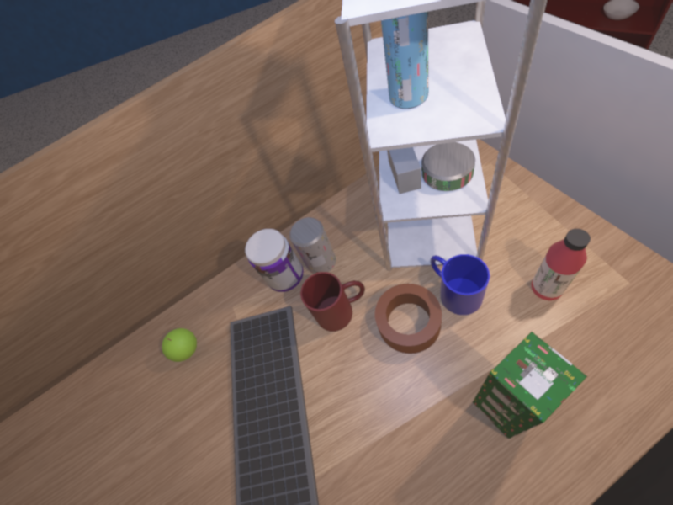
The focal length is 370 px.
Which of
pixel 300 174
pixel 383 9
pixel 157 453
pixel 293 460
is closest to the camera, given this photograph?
pixel 383 9

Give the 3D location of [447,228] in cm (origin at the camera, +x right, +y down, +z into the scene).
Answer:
(22.9, -4.9, 76.4)

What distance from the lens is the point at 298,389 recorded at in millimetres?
655

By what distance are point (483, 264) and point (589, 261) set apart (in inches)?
8.71

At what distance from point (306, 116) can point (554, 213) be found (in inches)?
24.12

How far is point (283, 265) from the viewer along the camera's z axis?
698 millimetres

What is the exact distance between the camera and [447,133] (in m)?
0.462

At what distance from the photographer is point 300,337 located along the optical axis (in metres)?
0.719

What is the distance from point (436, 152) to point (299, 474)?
56.3 cm

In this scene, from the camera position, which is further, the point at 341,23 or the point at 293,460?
the point at 293,460

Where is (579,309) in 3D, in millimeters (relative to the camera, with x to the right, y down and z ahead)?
(417, 97, 638)

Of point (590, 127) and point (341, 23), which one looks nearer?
point (341, 23)

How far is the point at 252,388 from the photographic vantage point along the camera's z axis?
0.670 m

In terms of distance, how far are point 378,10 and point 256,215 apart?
79.2 cm

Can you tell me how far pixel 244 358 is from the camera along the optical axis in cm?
70.6

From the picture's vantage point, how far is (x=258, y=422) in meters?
0.638

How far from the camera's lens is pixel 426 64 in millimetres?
452

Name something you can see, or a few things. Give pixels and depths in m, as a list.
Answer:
- can (313, 245): 0.683 m
- block (405, 169): 0.591 m
- jar (274, 260): 0.678 m
